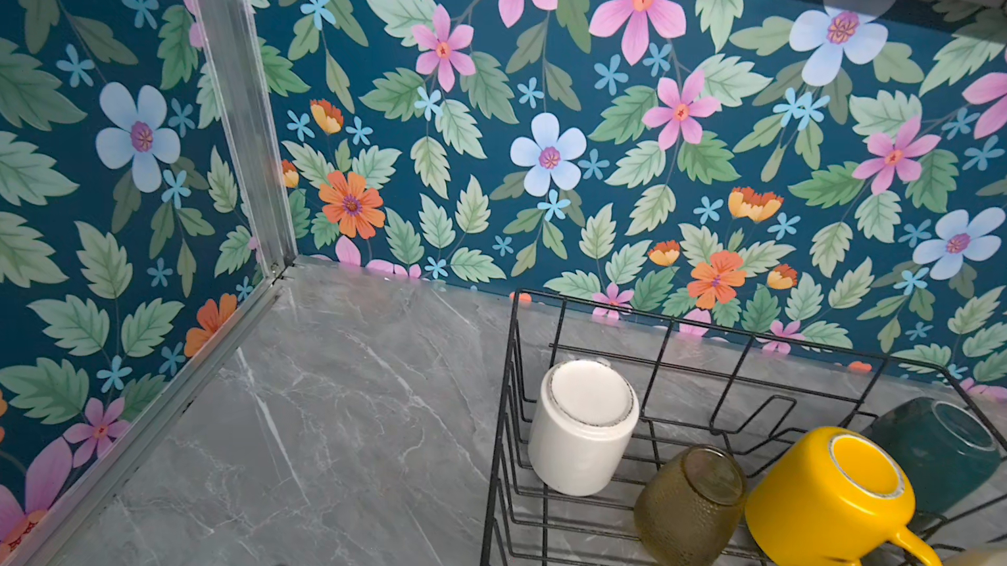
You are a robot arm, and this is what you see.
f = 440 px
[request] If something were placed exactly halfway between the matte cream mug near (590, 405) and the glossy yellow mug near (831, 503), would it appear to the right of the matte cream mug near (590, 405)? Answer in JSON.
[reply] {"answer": "yes"}
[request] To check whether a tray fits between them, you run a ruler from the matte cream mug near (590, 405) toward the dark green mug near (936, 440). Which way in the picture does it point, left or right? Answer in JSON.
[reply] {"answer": "right"}
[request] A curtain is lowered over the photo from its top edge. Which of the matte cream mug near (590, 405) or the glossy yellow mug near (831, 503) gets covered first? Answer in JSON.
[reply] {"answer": "the matte cream mug"}
